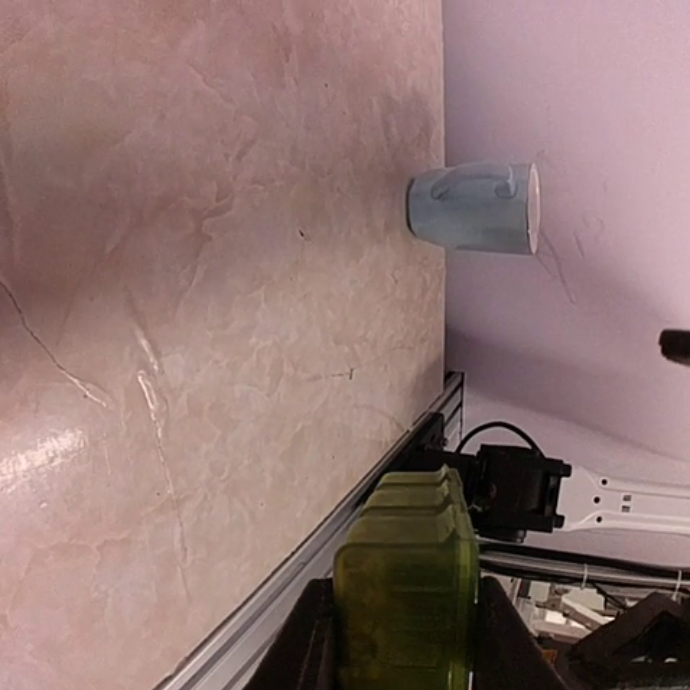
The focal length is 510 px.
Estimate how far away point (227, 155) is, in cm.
22.5
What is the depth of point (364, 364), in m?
0.396
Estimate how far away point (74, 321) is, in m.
0.157
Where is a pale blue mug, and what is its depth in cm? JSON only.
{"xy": [468, 205], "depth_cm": 41.0}
